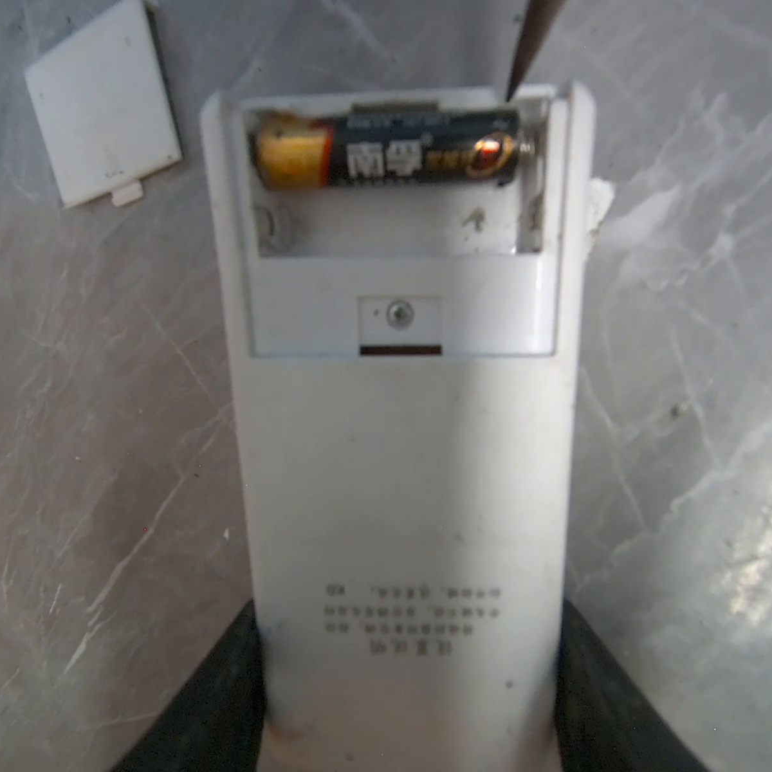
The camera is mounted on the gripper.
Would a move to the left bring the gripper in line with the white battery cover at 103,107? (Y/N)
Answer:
Y
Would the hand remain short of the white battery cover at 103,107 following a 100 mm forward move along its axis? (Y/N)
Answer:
N
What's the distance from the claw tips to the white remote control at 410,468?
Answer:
roughly 0.041 m
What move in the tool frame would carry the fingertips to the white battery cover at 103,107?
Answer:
left: 0.083 m, then up: 0.097 m, then forward: 0.078 m
